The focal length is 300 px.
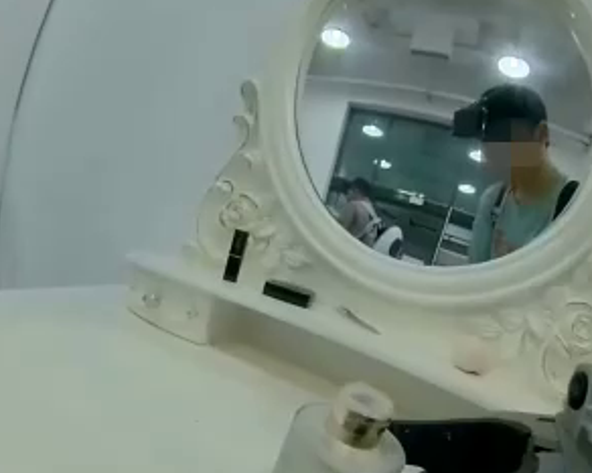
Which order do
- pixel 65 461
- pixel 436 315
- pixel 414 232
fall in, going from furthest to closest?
pixel 414 232 > pixel 436 315 > pixel 65 461

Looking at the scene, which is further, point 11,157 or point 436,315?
point 11,157

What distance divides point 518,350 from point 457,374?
0.112m

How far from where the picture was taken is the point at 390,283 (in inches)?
15.83

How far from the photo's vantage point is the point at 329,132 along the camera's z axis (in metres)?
0.521

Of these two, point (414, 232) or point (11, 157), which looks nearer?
point (414, 232)

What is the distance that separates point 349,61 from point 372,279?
0.366 m

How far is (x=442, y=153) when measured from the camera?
1.544ft

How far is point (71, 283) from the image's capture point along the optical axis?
2.519ft

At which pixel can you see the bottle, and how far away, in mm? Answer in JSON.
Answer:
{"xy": [357, 419], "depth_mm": 124}

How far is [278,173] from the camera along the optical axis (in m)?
0.480

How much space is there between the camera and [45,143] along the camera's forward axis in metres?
0.883

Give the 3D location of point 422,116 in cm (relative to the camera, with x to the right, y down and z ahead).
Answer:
(20.0, -19.6, 49.9)

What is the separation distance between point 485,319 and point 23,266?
1.373 metres

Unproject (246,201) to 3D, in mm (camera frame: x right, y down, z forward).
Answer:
(-76, -56, 492)

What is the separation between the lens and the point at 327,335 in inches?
12.54

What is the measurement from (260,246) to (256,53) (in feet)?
1.257

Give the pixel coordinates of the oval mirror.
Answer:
(453, 120)

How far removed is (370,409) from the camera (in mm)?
130
